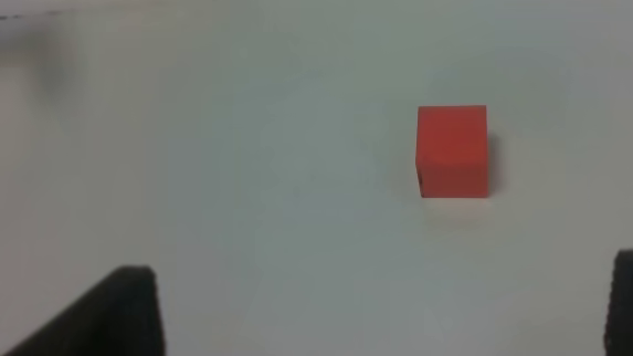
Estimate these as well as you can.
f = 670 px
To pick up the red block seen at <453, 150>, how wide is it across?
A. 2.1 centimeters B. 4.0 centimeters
B. 4.0 centimeters
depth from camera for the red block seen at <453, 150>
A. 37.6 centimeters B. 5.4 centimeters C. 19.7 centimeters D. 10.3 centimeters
A. 37.6 centimeters
